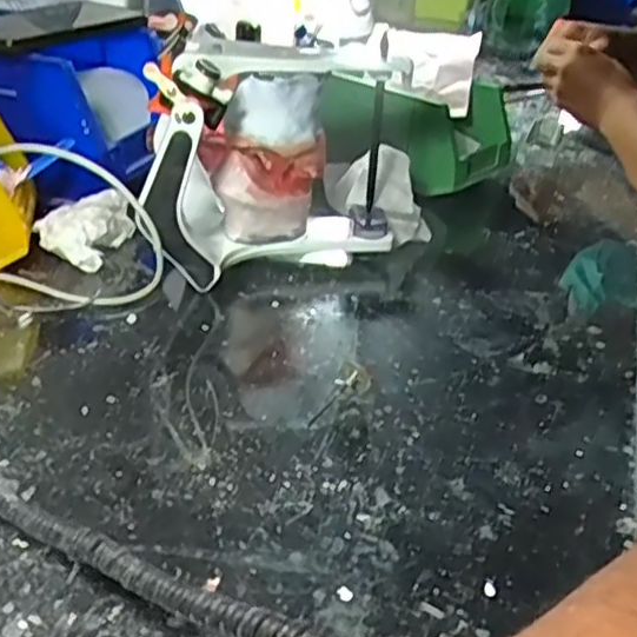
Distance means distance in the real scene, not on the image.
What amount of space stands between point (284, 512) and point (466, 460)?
101mm

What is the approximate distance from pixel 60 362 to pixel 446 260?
0.303 m

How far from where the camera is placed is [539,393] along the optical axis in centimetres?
44.6

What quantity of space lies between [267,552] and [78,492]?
0.320ft

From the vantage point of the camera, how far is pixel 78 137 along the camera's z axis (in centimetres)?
59.7

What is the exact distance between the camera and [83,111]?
584mm

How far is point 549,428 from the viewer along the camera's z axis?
419 millimetres

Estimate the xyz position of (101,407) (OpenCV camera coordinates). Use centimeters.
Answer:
(-11.8, 4.9, 41.7)

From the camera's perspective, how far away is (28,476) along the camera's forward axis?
370 millimetres

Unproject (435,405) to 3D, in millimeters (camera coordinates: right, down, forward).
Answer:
(66, 50, 433)

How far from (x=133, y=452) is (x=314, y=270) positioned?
239 mm

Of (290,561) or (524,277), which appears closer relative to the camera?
(290,561)

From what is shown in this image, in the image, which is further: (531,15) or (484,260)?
(531,15)

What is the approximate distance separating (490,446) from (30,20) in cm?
60.4

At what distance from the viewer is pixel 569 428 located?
419 millimetres

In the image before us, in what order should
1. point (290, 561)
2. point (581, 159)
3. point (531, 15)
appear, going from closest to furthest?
point (290, 561) → point (581, 159) → point (531, 15)

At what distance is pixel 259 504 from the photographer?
0.361 meters

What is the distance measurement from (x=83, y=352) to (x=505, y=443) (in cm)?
25.2

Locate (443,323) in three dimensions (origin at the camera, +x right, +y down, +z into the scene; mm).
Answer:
(84, 3, 514)

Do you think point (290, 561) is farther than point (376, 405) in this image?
No

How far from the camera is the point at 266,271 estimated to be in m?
0.578

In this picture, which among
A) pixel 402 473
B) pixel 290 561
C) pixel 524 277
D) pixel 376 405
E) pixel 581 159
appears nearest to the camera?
pixel 290 561

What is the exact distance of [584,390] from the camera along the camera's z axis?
45.0 cm
